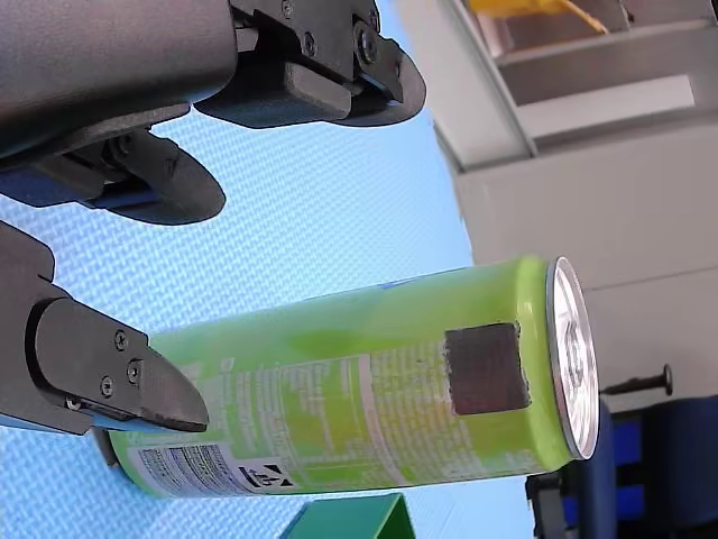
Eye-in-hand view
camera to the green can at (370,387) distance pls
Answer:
17.8 cm.
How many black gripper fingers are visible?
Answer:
There are three black gripper fingers visible.
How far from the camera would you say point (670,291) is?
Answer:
221.5 cm.
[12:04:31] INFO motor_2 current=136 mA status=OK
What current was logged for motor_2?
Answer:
The logged current for motor_2 was 136 mA.
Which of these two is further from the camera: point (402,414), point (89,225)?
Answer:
Point (89,225).
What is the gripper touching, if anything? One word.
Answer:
Can
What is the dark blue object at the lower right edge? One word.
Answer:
Chair
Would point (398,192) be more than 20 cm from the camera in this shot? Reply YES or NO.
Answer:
YES.
